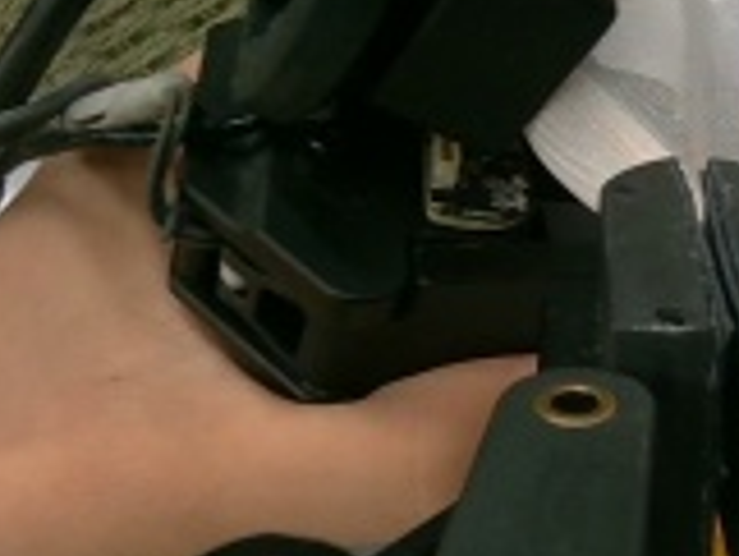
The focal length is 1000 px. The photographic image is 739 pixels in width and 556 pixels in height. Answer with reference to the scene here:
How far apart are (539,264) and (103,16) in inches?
8.72

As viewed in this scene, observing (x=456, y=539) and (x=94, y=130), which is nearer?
(x=456, y=539)

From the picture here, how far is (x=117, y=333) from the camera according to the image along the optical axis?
142 mm

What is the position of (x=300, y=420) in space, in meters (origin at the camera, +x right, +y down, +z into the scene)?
(-0.008, 0.017, 0.131)

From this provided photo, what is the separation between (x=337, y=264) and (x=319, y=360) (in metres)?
0.01

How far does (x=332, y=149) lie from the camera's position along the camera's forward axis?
0.13m

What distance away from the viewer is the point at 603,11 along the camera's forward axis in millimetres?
108

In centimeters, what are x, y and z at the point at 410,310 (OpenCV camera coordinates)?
(0.6, 0.4, 12.4)

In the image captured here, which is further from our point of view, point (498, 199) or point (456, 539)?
point (498, 199)

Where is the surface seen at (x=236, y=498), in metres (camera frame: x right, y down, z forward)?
(-0.015, 0.026, 0.131)

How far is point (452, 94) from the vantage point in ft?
0.39

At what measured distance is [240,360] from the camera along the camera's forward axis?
138 millimetres

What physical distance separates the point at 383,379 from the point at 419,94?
3.7 centimetres

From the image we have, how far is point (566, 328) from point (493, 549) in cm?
3.4

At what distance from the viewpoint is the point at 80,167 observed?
0.15 metres

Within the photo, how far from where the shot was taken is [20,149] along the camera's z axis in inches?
5.95

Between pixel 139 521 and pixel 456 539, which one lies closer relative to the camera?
pixel 456 539

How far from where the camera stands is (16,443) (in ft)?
0.45

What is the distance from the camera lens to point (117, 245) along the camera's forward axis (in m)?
0.15

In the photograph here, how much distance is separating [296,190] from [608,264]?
5.1 centimetres

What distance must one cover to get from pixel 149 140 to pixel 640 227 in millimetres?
75
